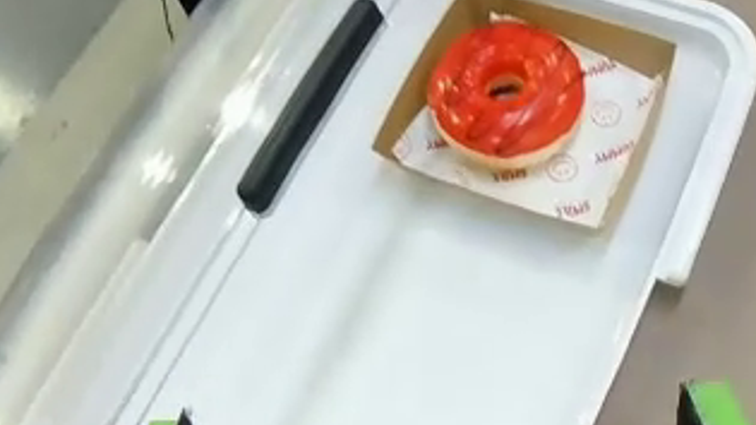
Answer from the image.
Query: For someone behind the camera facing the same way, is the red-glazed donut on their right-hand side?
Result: yes
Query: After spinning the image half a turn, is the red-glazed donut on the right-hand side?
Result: no
